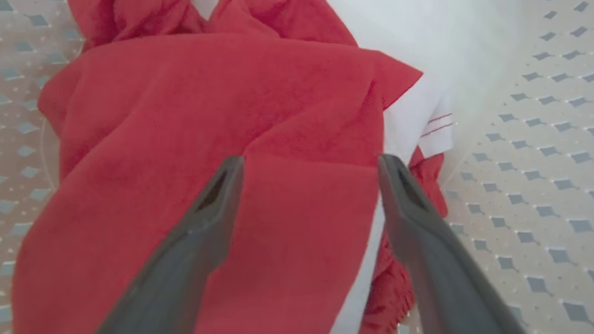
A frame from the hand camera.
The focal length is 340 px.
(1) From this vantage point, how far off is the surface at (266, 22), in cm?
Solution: That's 15.0 cm.
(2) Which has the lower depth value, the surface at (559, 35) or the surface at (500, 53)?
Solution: That would be the surface at (559, 35).
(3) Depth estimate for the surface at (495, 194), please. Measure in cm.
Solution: About 14.4 cm.
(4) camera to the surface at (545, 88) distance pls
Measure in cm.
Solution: The depth is 14.2 cm.
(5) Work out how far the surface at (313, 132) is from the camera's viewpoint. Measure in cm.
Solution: 13.4 cm, roughly.
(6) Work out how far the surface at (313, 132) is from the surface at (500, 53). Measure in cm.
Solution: About 11.8 cm apart.
